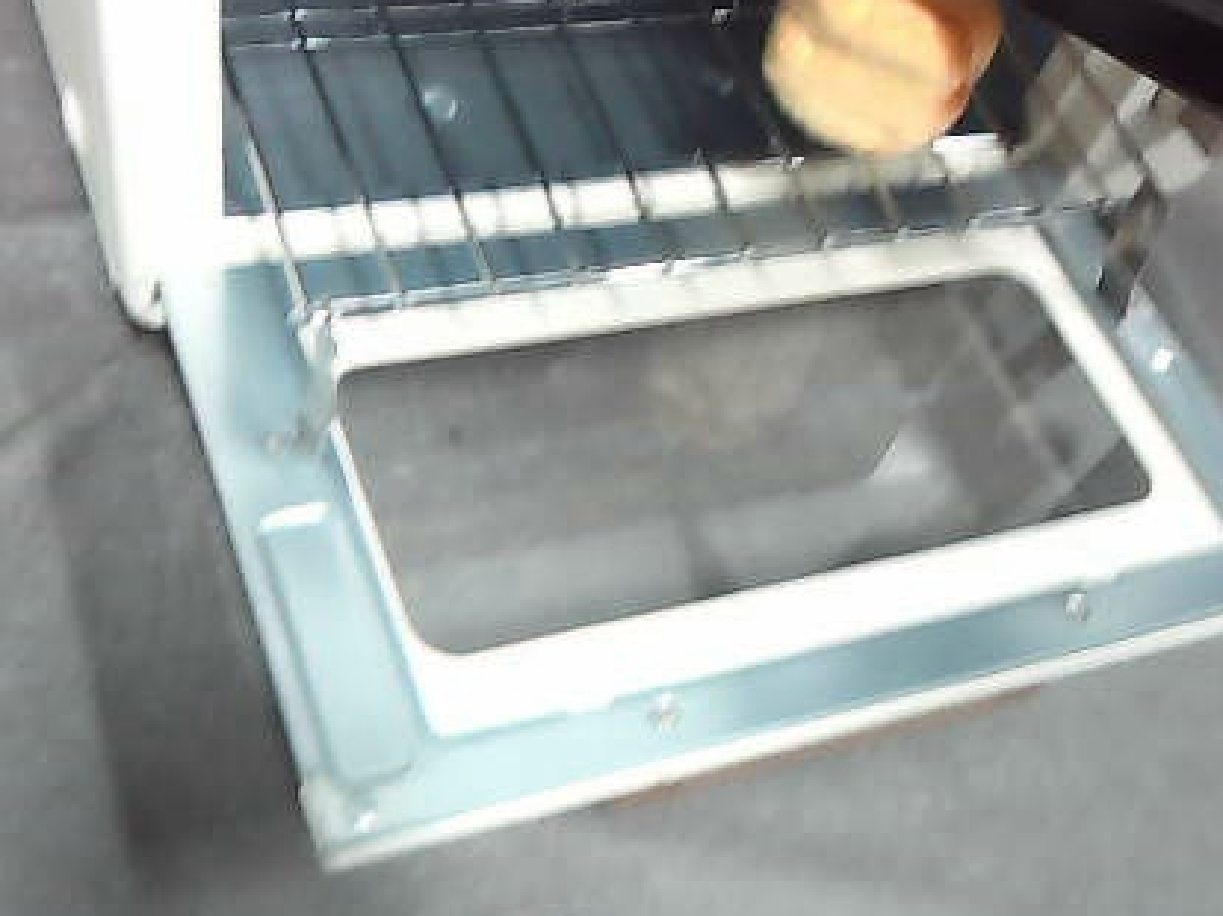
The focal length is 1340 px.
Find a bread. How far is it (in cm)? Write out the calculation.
Location: (884, 36)
Edge pixels: (769, 44), (997, 44)
Size in the image = 997 - 769 = 228 px
True size: about 5.9 cm
Distance from the camera = focal length * true size / size in the image = 1340 * 5.9 / 228 = 34.7 cm
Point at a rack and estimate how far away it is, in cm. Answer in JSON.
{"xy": [418, 84], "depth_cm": 36.8}
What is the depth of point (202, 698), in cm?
33.7
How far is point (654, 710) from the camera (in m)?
0.313
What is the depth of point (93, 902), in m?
0.308
